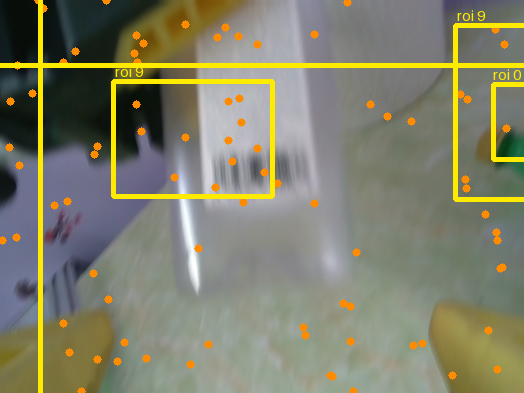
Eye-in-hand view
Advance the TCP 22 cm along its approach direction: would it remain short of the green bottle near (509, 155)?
no
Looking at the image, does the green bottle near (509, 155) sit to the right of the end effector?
yes
